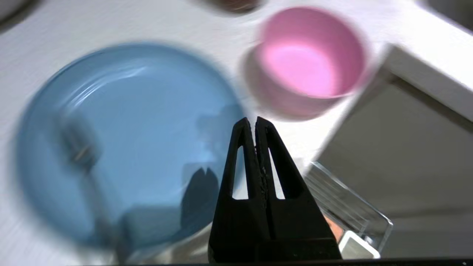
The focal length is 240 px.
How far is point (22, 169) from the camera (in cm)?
19.5
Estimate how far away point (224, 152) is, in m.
0.233
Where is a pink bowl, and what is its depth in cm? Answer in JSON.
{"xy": [311, 54], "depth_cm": 28.8}
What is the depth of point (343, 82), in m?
0.266
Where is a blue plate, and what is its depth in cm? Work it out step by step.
Position in the image: (153, 100)
Edge pixels: (94, 245), (154, 44)
Span in pixels = √((154 − 94)² + (245 − 44)²) = 210 px
True span ≈ 20.0 cm
Depth = focal length × true span / span in pixels = 240 × 20.0 / 210 = 22.9 cm
